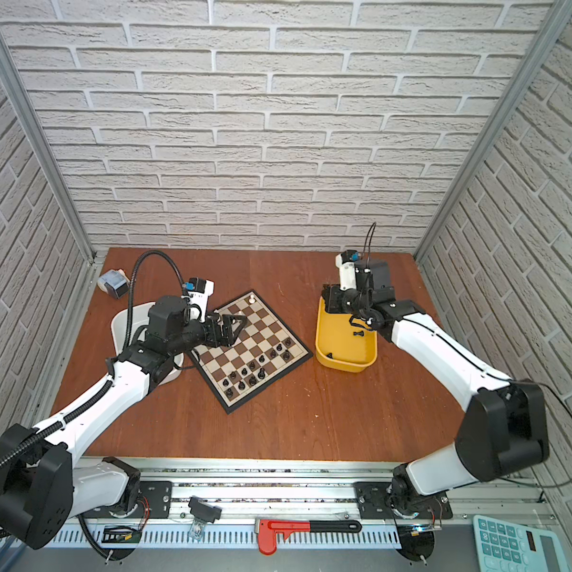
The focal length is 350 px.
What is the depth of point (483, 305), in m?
0.956
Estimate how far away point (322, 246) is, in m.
1.257
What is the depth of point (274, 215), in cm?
116.4
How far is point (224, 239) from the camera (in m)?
1.238
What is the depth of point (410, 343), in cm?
58.7
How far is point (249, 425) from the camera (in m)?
0.866
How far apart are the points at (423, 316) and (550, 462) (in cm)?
50.9
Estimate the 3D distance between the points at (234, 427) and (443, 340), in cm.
52.7
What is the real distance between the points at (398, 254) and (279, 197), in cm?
51.8
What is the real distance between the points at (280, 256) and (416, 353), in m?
0.728
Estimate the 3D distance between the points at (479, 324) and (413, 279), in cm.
26.9
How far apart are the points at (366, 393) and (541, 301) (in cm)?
44.5
